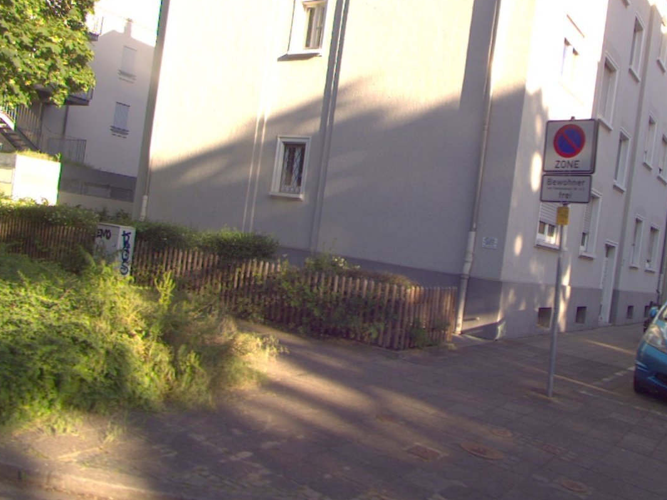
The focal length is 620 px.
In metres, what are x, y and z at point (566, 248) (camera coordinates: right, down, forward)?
(4.93, -0.03, 12.64)

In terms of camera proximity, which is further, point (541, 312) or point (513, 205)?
point (541, 312)

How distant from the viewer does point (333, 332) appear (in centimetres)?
879

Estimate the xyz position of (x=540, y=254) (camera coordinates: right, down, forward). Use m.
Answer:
(4.07, 0.08, 11.79)

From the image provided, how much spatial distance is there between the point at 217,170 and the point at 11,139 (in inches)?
694

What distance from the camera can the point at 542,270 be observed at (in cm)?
1197

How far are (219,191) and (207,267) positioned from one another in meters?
5.03

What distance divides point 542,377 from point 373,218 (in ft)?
17.4

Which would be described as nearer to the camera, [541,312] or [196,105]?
[541,312]

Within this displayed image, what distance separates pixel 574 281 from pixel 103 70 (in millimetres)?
27880

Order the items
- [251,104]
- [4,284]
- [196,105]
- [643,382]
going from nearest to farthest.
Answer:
[4,284], [643,382], [251,104], [196,105]

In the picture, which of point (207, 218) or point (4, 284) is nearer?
point (4, 284)

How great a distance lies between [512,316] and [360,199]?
3762 mm

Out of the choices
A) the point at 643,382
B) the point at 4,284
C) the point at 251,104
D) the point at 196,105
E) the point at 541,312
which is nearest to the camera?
the point at 4,284

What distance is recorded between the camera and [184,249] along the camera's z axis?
1067 cm

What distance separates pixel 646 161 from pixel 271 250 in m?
13.3

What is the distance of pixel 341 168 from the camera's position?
1281 centimetres

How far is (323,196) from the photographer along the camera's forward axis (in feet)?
43.1

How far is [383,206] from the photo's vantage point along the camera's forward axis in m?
12.1

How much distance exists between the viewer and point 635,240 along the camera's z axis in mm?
18876

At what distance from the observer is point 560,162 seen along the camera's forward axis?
22.6ft

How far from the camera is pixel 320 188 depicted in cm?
1321

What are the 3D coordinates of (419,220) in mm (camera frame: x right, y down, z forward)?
(1633, -534, 11575)
